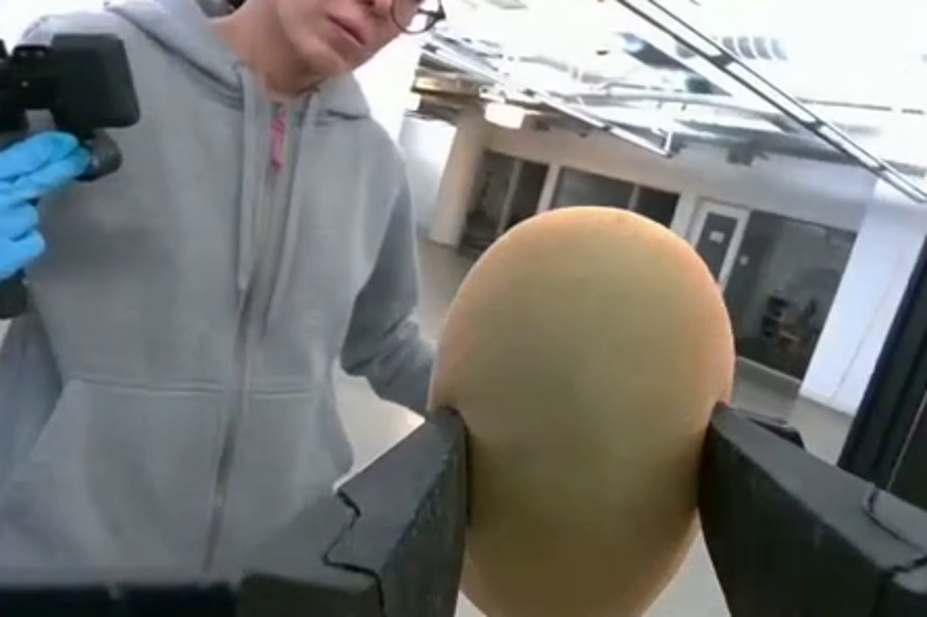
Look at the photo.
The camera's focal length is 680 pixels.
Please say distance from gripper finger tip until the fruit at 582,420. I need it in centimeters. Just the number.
1.5
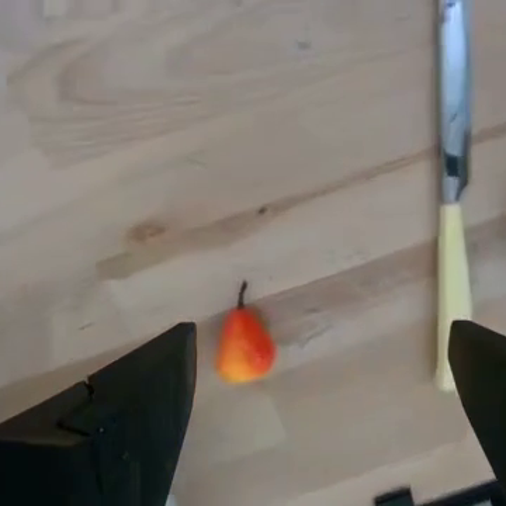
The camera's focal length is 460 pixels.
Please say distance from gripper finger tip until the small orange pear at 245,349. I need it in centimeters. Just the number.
12.3
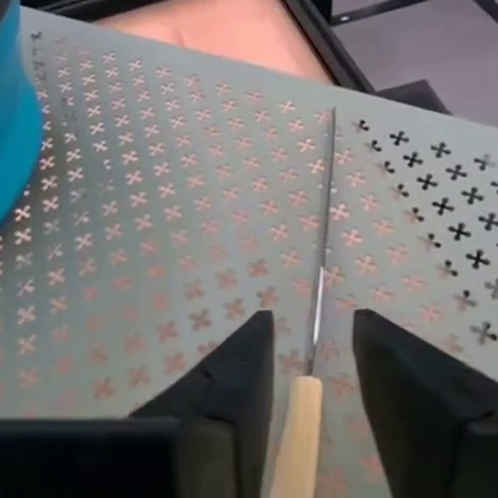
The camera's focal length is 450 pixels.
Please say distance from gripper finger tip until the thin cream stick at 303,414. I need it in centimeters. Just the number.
3.2
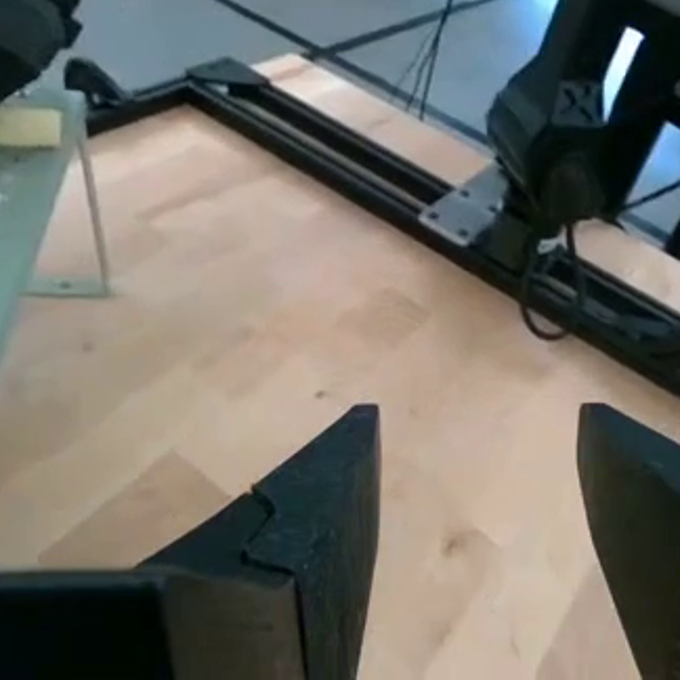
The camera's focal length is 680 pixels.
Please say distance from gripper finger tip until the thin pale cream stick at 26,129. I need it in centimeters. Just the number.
32.3
